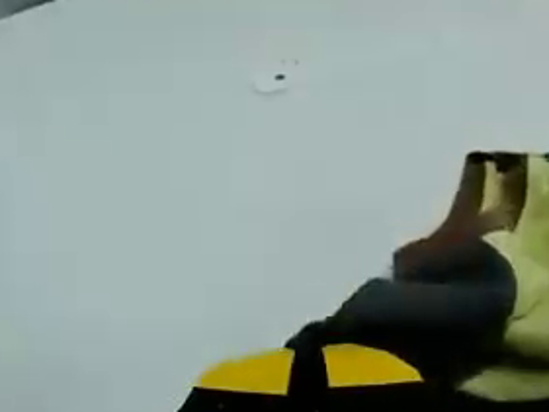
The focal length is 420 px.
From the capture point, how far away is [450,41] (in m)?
0.45

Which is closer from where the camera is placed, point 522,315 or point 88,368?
point 522,315

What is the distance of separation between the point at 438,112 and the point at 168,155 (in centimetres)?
22.9

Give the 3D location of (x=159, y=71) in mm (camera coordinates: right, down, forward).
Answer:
(-124, -140, 412)

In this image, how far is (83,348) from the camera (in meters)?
0.19

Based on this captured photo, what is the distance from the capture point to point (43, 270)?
0.754 feet

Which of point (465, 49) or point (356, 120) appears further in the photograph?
point (465, 49)

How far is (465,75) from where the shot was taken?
0.38 metres

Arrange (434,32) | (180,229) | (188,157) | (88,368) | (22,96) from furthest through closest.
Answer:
(434,32), (22,96), (188,157), (180,229), (88,368)

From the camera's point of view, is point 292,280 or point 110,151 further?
point 110,151

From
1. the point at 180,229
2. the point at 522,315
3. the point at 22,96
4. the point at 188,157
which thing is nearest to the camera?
the point at 522,315

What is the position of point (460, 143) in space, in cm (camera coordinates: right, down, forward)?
(14.6, -4.7, 30.0)

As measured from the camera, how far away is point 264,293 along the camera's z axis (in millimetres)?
218

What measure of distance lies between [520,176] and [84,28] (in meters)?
0.60

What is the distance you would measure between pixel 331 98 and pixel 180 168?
0.15m

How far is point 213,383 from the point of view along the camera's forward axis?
89mm

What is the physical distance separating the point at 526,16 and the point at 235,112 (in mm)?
538

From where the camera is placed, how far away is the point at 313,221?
25.2cm

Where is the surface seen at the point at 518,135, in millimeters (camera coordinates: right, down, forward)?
(208, -56, 306)

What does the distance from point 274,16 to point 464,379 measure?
498mm

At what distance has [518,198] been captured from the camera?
0.23 meters

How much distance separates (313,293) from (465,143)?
0.18 metres

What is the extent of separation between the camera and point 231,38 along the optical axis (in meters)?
0.46
